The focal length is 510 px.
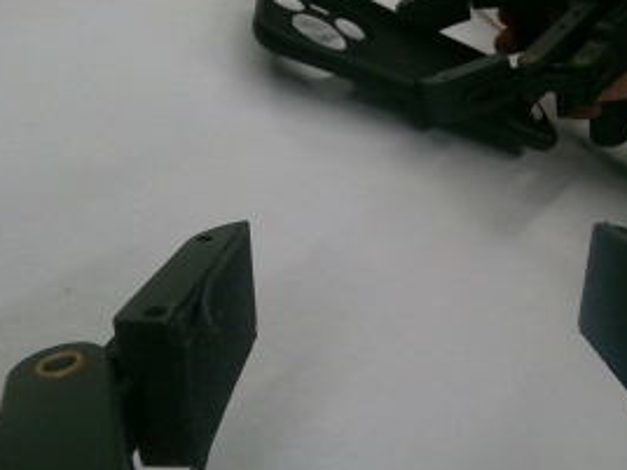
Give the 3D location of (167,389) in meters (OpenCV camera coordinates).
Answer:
(-0.020, 0.021, 0.072)

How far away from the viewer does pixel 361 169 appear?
0.227m

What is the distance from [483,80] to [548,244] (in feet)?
0.280

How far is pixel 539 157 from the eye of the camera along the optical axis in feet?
0.921

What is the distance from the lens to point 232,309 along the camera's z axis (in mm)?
92

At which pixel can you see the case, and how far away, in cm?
(340, 33), 27.5 cm

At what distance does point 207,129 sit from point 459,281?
12.0cm

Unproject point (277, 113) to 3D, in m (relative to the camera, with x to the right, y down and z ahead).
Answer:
(-0.015, -0.054, 0.230)

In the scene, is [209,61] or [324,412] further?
[209,61]

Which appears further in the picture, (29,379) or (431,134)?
(431,134)

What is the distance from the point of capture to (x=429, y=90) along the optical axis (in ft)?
0.744

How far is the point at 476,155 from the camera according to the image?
26.1 centimetres

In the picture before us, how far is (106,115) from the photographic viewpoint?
19.8cm

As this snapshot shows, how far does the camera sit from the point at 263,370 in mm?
159

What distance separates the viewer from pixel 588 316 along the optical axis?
102mm

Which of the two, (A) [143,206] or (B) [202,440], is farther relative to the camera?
(A) [143,206]

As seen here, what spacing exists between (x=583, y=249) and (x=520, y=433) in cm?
11.6
